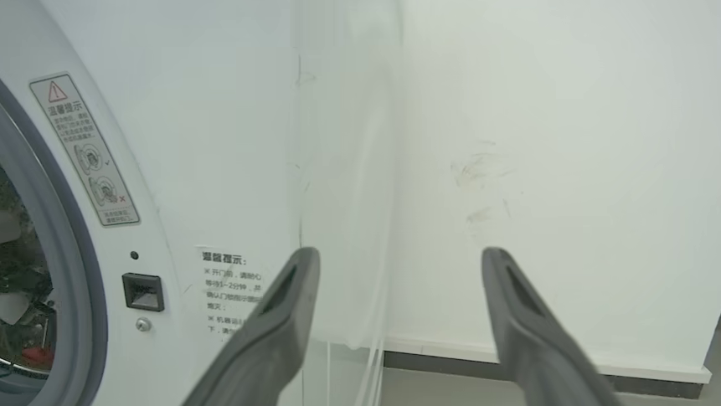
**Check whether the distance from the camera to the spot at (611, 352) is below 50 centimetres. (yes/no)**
No.

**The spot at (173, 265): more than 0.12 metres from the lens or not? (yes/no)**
Yes.

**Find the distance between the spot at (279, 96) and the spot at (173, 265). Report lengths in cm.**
The distance is about 10.4 centimetres.

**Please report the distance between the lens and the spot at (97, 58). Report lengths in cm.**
Somewhere near 19.6 centimetres.

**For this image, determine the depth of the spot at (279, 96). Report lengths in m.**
It's 0.186 metres away.

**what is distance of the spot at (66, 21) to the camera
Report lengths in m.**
The depth is 0.195 metres.

